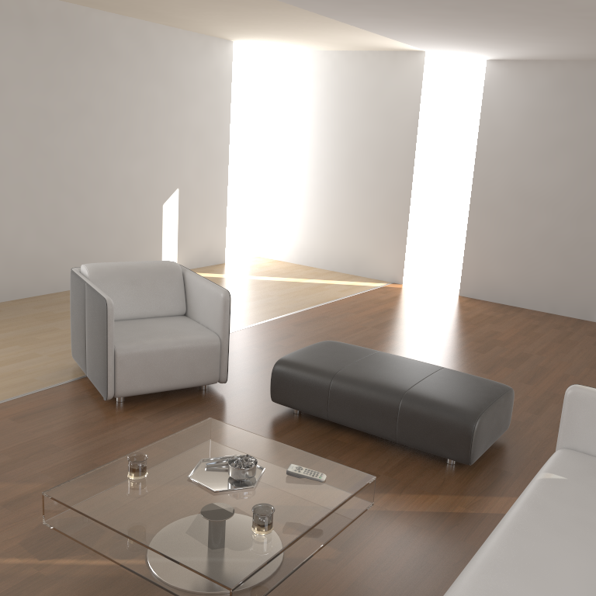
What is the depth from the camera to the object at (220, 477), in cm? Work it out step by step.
Opposite edges: (188, 477), (264, 469)
Actual size parallel to the image plane ≈ 30.6 cm
Size in pixels = √((264 - 188)² + (477 - 469)²) = 76 px
Focal length ≈ 690 px
Distance = focal length × actual size / size in pixels = 690 × 30.6 / 76 = 277.8 cm
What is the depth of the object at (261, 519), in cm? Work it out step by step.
Opposite edges: (263, 503), (263, 534)
Actual size parallel to the image plane ≈ 10.8 cm
Size in pixels = 534 - 503 = 31 px
Distance = focal length × actual size / size in pixels = 690 × 10.8 / 31 = 240.4 cm
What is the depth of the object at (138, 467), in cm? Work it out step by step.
Opposite edges: (137, 452), (137, 479)
Actual size parallel to the image plane ≈ 10.4 cm
Size in pixels = 479 - 452 = 27 px
Distance = focal length × actual size / size in pixels = 690 × 10.4 / 27 = 265.8 cm
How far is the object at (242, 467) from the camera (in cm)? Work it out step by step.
Opposite edges: (228, 464), (257, 464)
Actual size parallel to the image plane ≈ 11.4 cm
Size in pixels = 257 - 228 = 29 px
Distance = focal length × actual size / size in pixels = 690 × 11.4 / 29 = 271.2 cm
